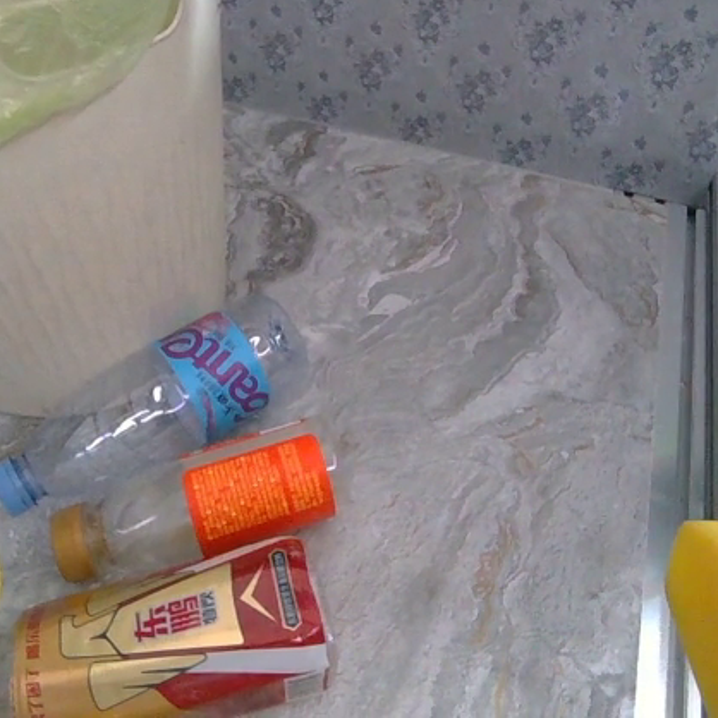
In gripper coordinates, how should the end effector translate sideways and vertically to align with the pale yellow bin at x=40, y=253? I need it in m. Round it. 0.15 left, 0.05 down
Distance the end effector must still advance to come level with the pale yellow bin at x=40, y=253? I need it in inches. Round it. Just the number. 10
